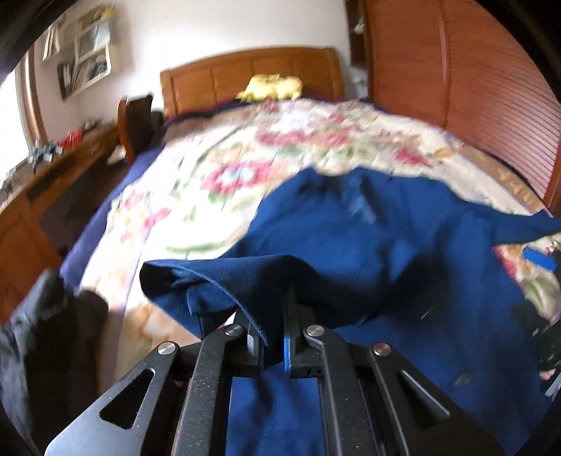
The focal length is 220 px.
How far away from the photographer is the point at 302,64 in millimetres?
1258

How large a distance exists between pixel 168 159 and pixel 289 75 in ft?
3.872

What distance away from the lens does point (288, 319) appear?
0.273 ft

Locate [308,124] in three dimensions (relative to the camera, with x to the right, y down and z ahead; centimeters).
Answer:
(15.2, -51.7, 90.5)

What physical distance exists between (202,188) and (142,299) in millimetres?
307

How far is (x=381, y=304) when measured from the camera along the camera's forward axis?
0.693ft

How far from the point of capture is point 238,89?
1.293 m

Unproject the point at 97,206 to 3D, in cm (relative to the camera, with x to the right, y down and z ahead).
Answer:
(-80.2, -13.2, 72.9)

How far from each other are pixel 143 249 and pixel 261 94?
1.255 m

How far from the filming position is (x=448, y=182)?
0.409m

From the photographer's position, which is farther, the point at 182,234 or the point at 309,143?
the point at 309,143

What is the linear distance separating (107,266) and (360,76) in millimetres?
2110

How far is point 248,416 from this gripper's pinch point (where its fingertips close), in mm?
130

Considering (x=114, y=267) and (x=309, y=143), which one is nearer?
(x=114, y=267)

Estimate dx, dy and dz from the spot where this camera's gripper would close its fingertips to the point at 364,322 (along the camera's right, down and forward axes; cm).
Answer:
(9.3, 5.6, 6.8)

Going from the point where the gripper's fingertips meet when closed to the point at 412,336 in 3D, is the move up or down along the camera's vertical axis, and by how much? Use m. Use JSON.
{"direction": "down", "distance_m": 0.072}

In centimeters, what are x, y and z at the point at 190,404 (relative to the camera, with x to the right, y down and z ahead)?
(-2.2, 4.4, 4.0)

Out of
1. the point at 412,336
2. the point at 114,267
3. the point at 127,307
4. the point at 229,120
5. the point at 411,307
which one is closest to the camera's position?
the point at 412,336

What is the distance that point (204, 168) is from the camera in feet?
1.970

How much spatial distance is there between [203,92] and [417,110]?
1.414m

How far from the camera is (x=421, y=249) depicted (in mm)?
256

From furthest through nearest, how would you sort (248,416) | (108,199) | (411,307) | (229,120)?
(229,120)
(108,199)
(411,307)
(248,416)

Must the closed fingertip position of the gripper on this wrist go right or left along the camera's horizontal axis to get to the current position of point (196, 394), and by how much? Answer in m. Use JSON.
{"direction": "left", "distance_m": 0.021}

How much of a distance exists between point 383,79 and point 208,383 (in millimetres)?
1642

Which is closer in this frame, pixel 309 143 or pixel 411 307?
pixel 411 307

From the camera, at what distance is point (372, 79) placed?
1111 mm

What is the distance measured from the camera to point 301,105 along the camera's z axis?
1163mm
